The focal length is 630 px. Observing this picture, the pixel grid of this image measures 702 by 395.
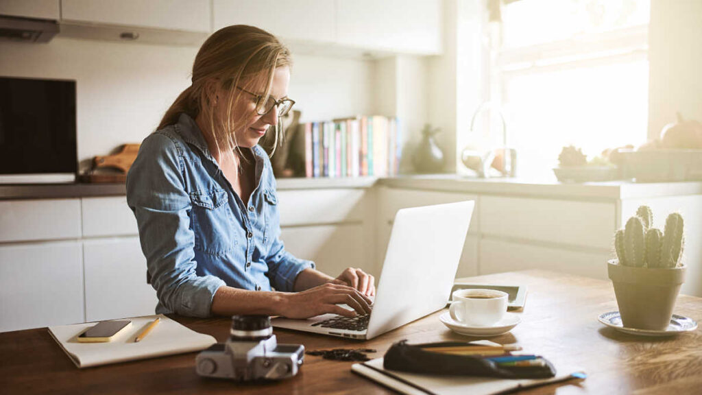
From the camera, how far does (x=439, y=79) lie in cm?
404

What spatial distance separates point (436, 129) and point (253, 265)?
8.43ft

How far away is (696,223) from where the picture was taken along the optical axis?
8.24 ft

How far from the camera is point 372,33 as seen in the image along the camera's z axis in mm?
3643

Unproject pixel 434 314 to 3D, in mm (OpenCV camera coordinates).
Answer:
(162, 227, 1230)

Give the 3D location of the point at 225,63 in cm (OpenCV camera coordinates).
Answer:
(-28, -30, 141)

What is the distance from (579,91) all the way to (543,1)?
1.98 feet

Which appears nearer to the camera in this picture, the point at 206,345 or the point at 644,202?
the point at 206,345

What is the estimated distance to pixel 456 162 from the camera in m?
3.96

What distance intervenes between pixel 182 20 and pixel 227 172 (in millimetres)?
1822

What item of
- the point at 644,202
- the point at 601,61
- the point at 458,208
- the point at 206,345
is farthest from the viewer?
the point at 601,61

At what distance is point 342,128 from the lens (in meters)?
3.71

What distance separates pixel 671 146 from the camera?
2.59 metres

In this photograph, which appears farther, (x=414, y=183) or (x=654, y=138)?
(x=414, y=183)

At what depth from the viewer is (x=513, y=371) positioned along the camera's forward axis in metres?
0.84

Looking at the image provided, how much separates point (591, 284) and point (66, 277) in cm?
224

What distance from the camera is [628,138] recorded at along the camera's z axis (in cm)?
326

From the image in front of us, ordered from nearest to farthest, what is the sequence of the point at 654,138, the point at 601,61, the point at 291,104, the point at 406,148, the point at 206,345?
the point at 206,345
the point at 291,104
the point at 654,138
the point at 601,61
the point at 406,148

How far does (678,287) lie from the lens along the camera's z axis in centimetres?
105

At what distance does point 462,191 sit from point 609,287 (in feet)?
5.58

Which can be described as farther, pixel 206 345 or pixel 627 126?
pixel 627 126

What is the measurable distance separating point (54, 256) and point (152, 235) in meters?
1.76

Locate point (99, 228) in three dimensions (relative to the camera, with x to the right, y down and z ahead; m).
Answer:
(-1.13, 0.14, 2.85)
